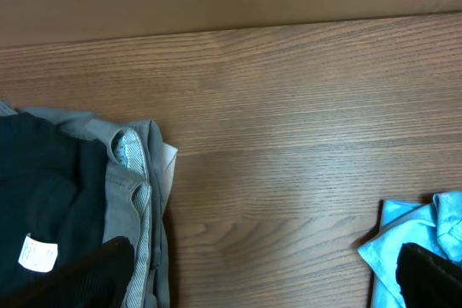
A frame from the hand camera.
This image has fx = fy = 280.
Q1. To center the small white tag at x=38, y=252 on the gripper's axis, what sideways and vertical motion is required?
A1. Left 20.7 centimeters, then down 11.8 centimeters

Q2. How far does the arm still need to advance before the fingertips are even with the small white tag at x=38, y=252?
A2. ~11.4 centimeters

